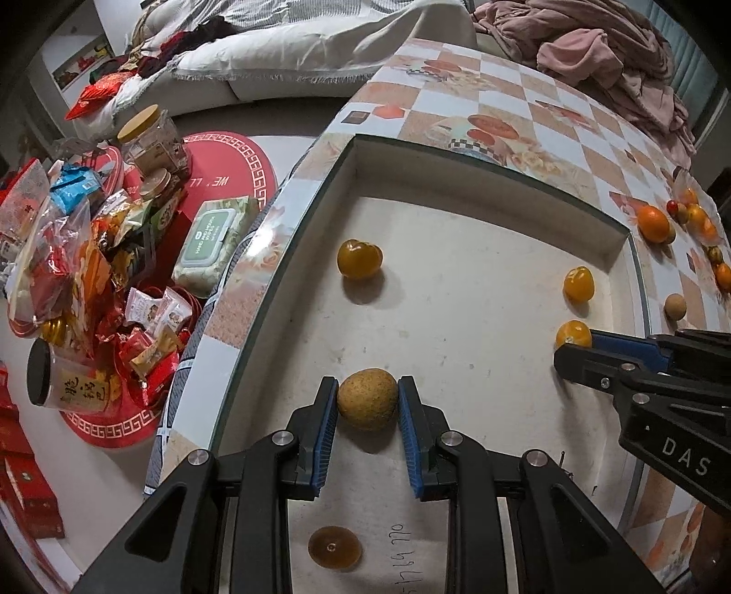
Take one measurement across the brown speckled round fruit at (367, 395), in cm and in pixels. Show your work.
Actual size ≈ 2.6 cm
Edge pixels: (367, 368), (367, 431)
Size in the image = 431 - 368 = 63 px
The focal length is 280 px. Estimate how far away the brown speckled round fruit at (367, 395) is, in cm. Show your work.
Depth = focal length × actual size / size in the image = 280 × 2.6 / 63 = 11.6 cm
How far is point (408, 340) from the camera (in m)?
0.14
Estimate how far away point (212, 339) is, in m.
0.15
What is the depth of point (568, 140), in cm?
21.6
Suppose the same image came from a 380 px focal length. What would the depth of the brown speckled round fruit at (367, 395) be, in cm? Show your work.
Depth = focal length × actual size / size in the image = 380 × 2.6 / 63 = 15.7 cm
